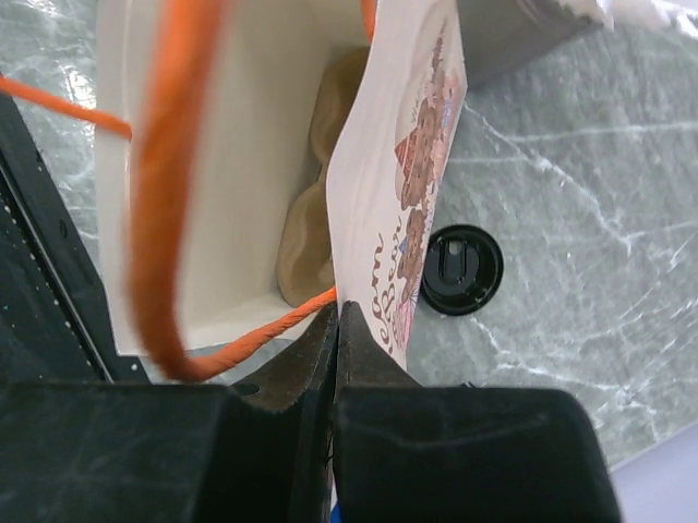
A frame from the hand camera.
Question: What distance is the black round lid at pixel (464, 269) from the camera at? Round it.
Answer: ~43 cm

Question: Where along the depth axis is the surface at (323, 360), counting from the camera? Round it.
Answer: ~9 cm

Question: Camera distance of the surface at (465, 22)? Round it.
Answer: ~33 cm

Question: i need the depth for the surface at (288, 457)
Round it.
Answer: ~5 cm

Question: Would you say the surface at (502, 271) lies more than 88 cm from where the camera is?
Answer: No

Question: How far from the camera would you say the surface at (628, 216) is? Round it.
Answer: ~47 cm

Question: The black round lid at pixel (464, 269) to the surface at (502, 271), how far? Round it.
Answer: ~4 cm

